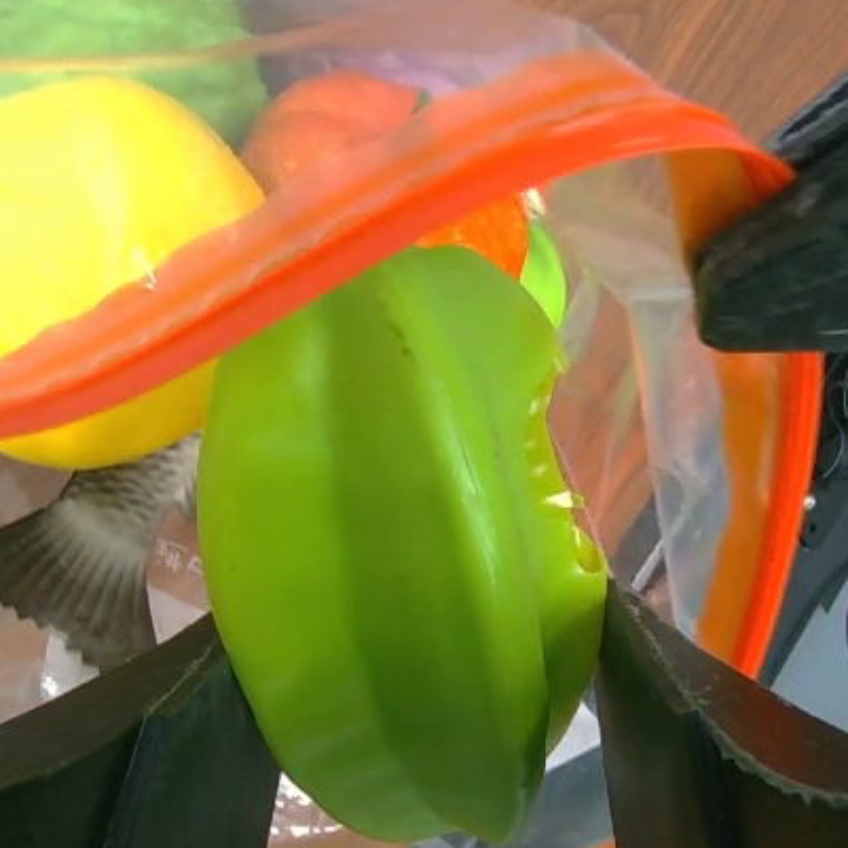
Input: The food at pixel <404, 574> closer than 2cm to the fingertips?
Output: no
